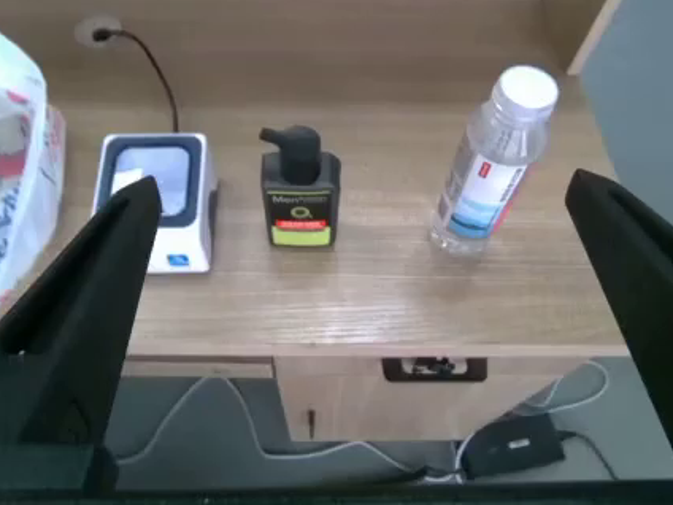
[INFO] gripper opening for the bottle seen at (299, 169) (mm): 62
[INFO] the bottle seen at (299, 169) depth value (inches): 16
